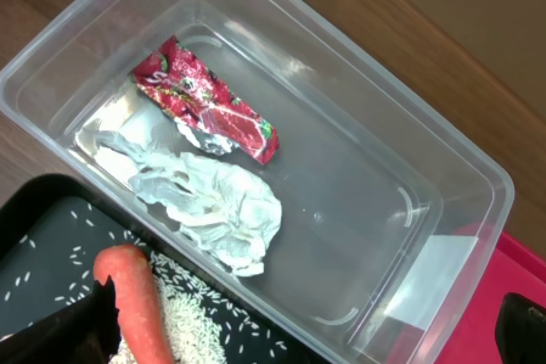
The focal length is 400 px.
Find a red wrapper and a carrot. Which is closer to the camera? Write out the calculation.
Red wrapper: at (176, 80), depth ≈ 34.4 cm
Carrot: at (119, 263), depth ≈ 28.2 cm
Depths: 28.2 < 34.4
Answer: carrot
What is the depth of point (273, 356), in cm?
32.6
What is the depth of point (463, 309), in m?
0.265
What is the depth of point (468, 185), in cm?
32.7
